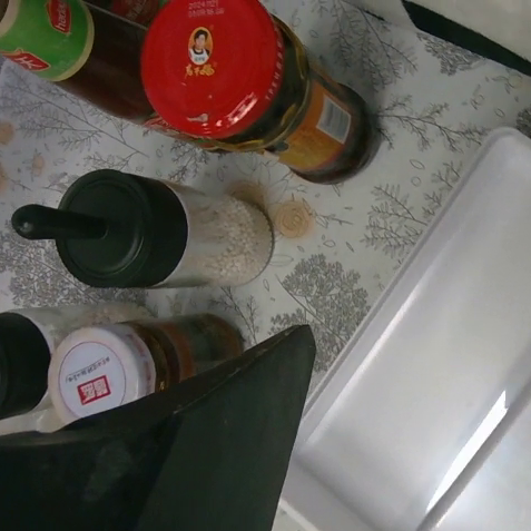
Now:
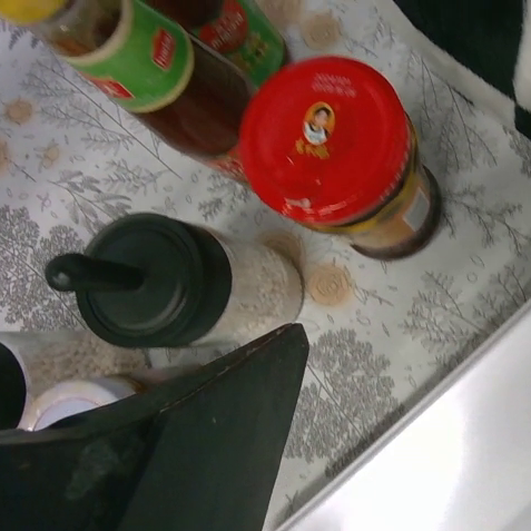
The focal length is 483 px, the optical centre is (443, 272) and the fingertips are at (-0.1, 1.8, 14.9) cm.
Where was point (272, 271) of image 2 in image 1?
[237, 216]
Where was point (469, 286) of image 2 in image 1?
[415, 190]
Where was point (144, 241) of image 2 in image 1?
[100, 194]
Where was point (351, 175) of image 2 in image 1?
[236, 83]
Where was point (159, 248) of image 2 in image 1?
[117, 199]
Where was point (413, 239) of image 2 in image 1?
[346, 154]
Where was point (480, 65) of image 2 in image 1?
out of view
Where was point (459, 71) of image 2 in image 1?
out of view
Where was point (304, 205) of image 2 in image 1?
[203, 120]
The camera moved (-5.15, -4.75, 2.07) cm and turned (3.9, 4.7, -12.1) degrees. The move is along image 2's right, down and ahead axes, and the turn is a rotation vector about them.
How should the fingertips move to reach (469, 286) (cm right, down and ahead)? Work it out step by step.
In image 1: (415, 190)
Lens distortion: small
Without the rotation = (415, 190) rotated by (-3.9, -4.7, 12.1) degrees = (390, 215)
Disparity in x = 390 - 469 = -79 px
Pixels from centre = 390 - 443 = -53 px
Depth = (focal length * move right - pixels from centre * move ahead) / disparity = (483 * (-5.15) - (-53) * 2.07) / (-79) = (-2487.45 - (-109.71)) / (-79) = -2377.74 / (-79) = 30.1 cm
Right of the camera = (x - centre x) * depth / focal length = (469 - 443) * 30.1 / 483 = 1.6 cm
Down from the camera = (y - centre y) * depth / focal length = (286 - 272) * 30.1 / 483 = 0.9 cm
From the fingertips = (right, down, depth) - fingertips = (1.6, 0.9, 30.1) - (-0.1, 1.8, 14.9) = (1.7, -0.9, 15.2) cm
Between the fingers? no
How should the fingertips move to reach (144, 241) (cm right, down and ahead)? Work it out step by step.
In image 1: (100, 194)
Lens distortion: small
Without the rotation = (100, 194) rotated by (-3.9, -4.7, 12.1) degrees = (65, 146)
Disparity in y = 146 - 241 = -95 px
Pixels from centre = 146 - 272 = -126 px
Depth = (focal length * move down - pixels from centre * move ahead) / disparity = (483 * (-4.75) - (-126) * 2.07) / (-95) = (-2294.25 - (-260.82)) / (-95) = -2033.43 / (-95) = 21.4 cm
Right of the camera ≈ -13.4 cm
Down from the camera ≈ -1.4 cm
From the fingertips = (right, down, depth) - fingertips = (-13.4, -1.4, 21.4) - (-0.1, 1.8, 14.9) = (-13.3, -3.2, 6.5) cm
Between the fingers? no
